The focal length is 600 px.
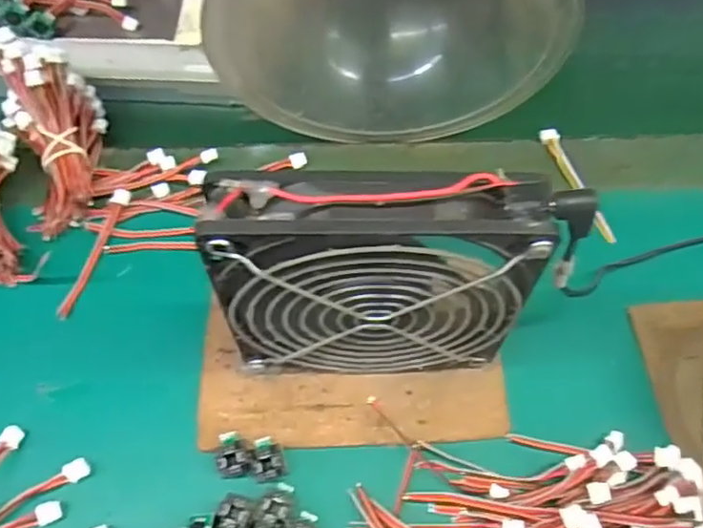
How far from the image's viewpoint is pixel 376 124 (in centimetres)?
36.4

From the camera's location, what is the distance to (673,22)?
0.458 m

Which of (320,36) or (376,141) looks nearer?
(320,36)

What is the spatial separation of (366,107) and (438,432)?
0.190 metres

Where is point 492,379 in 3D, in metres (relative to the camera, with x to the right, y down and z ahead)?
(0.069, 0.057, 0.292)

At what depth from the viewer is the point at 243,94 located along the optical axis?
12.71 inches

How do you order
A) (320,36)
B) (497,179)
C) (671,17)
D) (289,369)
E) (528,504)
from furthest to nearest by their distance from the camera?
(671,17) > (320,36) > (289,369) > (528,504) > (497,179)

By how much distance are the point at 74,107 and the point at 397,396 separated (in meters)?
0.243

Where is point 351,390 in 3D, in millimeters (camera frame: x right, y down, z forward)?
(0, 61, 289)

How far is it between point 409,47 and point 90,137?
192mm

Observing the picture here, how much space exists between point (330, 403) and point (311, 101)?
6.66 inches

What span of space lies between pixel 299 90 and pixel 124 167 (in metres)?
0.113

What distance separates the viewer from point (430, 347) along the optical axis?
0.868 feet

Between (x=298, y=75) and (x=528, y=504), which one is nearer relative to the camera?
(x=528, y=504)

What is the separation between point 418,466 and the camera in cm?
27.1

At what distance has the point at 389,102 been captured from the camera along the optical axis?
355mm

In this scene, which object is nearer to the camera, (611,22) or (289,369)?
(289,369)

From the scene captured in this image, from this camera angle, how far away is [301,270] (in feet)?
0.680

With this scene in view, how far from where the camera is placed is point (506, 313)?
0.784ft

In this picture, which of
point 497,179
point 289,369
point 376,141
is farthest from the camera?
point 376,141

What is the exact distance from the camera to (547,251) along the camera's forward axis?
194 millimetres

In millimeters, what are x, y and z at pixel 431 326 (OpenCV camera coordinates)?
(33, 26, 247)

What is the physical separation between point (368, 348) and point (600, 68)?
1.163 ft
